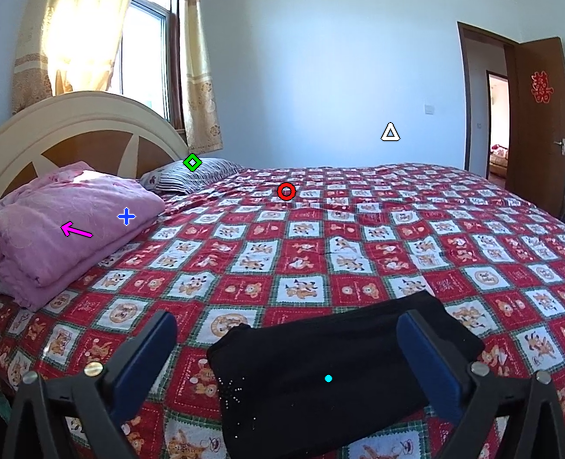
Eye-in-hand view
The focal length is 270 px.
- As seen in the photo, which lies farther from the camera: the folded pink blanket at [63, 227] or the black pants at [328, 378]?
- the folded pink blanket
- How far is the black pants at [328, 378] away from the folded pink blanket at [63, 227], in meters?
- 0.58 m
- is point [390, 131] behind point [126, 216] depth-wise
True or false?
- true
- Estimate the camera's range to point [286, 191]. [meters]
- 1.01 m
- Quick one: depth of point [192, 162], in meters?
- 1.37 m
